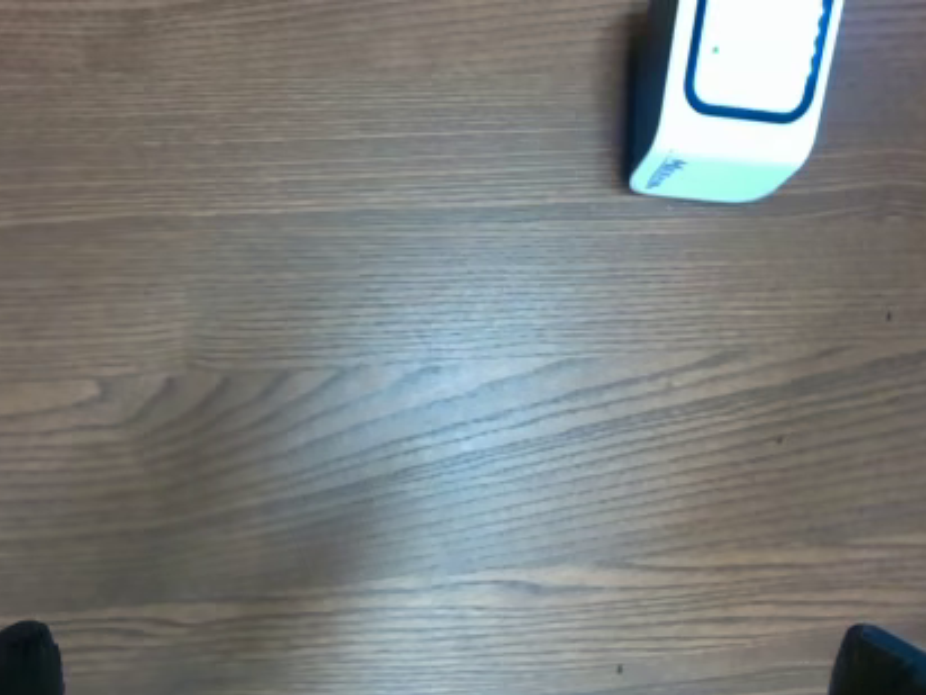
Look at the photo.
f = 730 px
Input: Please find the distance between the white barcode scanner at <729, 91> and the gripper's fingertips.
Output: About 14.9 inches.
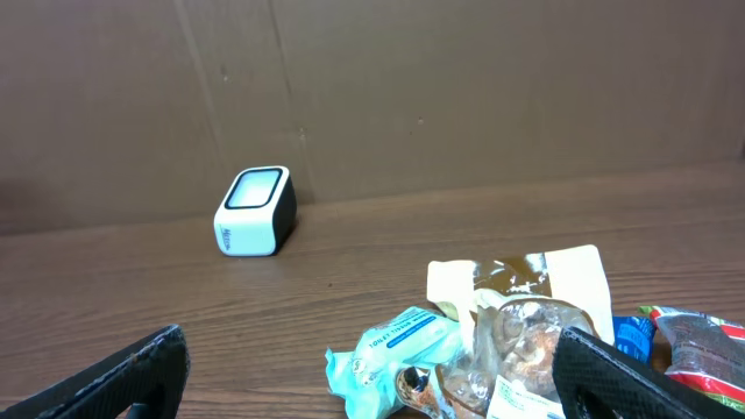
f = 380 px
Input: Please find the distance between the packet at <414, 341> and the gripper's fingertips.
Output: About 8.2 inches.
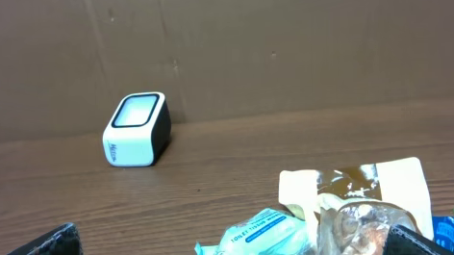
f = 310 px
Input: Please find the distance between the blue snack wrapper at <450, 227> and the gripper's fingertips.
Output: About 10.3 inches.
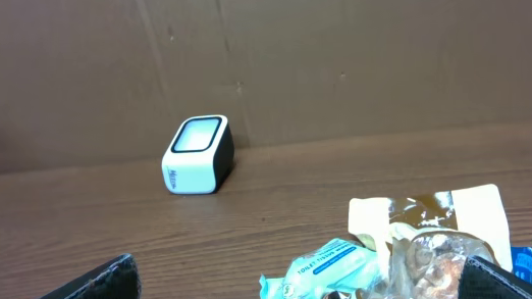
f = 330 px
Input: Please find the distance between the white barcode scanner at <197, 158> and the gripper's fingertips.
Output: About 17.1 inches.
